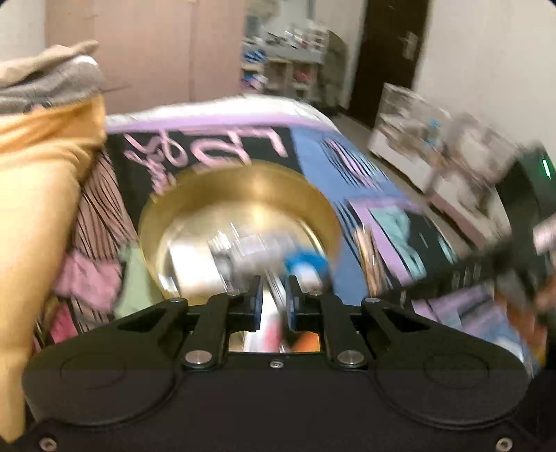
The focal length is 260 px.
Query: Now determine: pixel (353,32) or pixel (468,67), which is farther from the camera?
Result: pixel (353,32)
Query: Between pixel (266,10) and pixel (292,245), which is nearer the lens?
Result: pixel (292,245)
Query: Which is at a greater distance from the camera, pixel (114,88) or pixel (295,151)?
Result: pixel (114,88)
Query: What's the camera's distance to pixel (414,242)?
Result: 44 cm
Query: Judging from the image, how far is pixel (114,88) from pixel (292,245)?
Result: 202 cm
